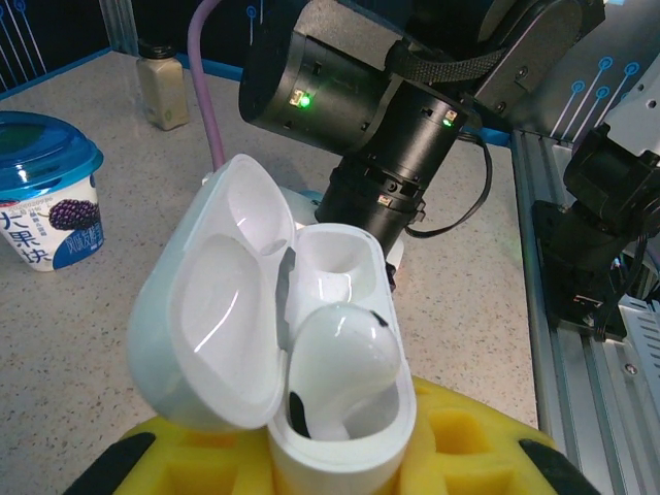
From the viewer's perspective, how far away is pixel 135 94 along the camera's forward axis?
0.602 metres

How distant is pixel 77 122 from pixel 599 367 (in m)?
0.656

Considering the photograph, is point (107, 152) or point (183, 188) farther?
point (107, 152)

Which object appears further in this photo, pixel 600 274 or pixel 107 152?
pixel 107 152

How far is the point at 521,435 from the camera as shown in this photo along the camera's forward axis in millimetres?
62

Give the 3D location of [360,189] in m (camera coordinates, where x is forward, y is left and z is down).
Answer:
(0.237, -0.018, -0.034)

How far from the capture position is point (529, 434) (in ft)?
0.204

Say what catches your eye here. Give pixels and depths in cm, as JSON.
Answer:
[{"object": "seated earbud", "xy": [347, 356], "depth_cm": 5.9}, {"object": "yogurt cup", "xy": [46, 201], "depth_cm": 30.1}]

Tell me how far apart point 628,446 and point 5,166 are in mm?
496

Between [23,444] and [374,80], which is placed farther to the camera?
[23,444]

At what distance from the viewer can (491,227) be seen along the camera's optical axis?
0.473m

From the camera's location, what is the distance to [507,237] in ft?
1.518

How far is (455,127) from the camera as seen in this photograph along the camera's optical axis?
0.731 ft

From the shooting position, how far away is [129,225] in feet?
1.322

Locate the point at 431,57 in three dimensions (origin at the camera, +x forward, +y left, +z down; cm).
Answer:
(19.2, -4.9, -9.1)

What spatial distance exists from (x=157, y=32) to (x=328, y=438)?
866mm

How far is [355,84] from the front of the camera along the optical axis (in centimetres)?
18.8

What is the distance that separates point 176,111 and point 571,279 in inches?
20.23
